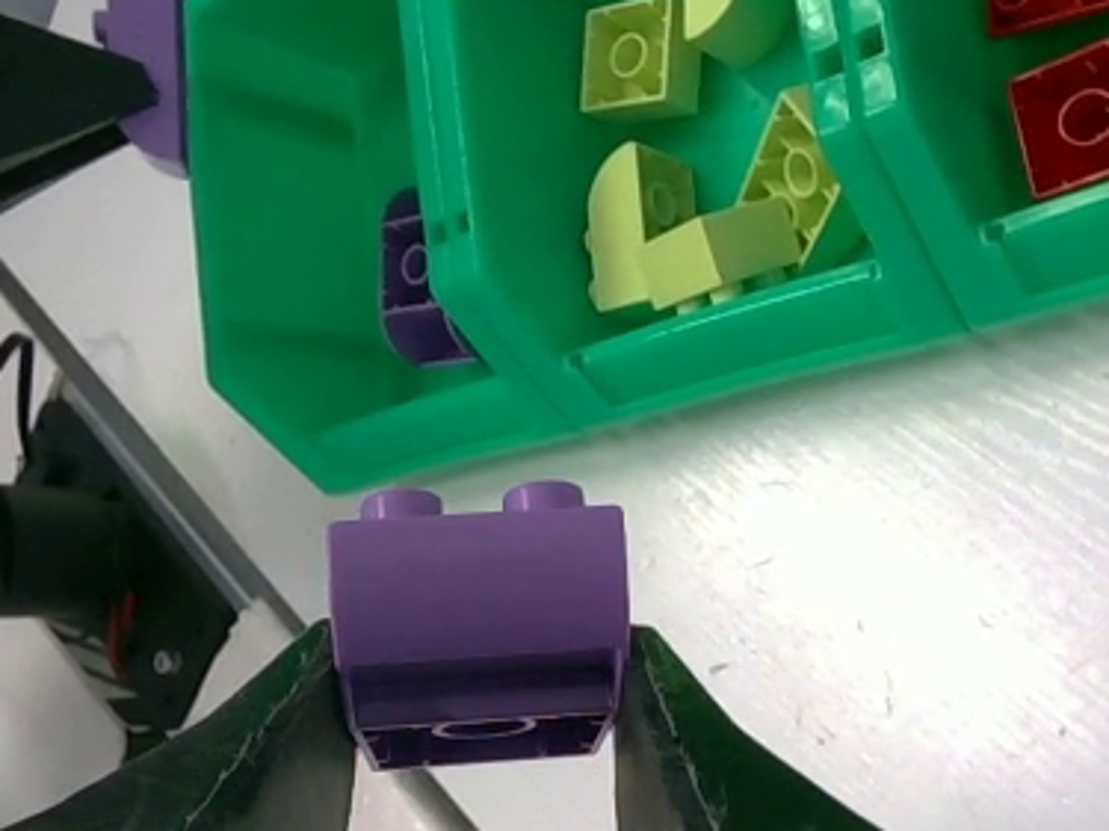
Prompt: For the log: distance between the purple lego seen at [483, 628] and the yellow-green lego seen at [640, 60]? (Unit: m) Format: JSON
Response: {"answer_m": 0.277}

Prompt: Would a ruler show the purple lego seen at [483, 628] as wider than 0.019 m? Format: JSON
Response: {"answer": true}

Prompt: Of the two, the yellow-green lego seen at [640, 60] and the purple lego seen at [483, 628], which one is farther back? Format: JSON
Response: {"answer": "yellow-green lego"}

